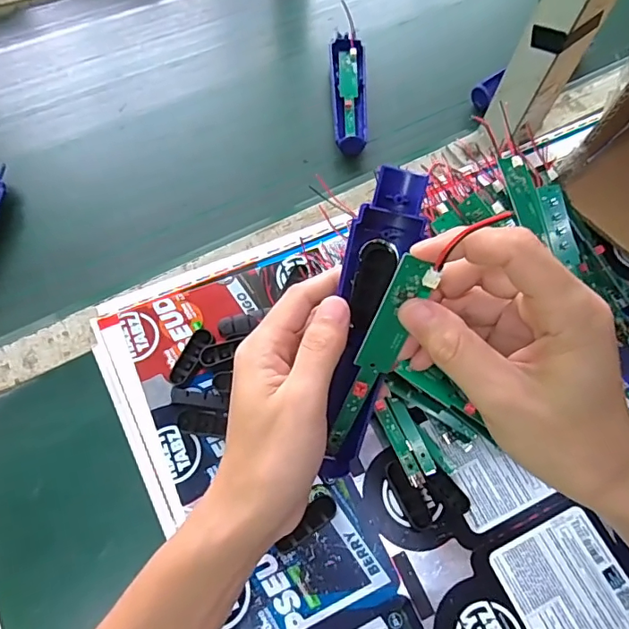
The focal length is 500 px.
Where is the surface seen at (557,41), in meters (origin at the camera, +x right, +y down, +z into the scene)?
(0.196, -0.220, 0.399)

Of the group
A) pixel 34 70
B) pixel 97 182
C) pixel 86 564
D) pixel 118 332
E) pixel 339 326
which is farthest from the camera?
pixel 34 70

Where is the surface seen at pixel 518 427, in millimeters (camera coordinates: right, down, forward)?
(88, 49, 216)

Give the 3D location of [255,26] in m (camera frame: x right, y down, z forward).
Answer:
(-0.070, -0.341, 0.587)

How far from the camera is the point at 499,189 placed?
0.405 metres

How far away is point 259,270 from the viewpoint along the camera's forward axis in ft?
1.388

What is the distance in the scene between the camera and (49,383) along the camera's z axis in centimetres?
38.4

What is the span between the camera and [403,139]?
54.2 cm

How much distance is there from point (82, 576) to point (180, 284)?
215 millimetres

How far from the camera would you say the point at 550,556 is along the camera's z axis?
33.8 cm

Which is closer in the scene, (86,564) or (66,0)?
(86,564)

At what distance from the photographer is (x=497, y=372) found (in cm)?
21.6

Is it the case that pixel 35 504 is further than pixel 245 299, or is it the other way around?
pixel 245 299

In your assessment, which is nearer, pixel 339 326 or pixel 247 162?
pixel 339 326

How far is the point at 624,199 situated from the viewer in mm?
546

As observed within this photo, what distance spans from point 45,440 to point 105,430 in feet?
0.137

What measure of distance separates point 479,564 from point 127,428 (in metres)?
0.263

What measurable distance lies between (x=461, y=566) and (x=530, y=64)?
1.326ft

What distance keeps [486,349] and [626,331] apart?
253 millimetres

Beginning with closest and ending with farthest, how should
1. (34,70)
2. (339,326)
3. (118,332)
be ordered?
(339,326)
(118,332)
(34,70)

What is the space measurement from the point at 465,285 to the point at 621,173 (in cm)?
42.3

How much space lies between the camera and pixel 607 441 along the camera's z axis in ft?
0.677

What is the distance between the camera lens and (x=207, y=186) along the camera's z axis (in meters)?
0.512
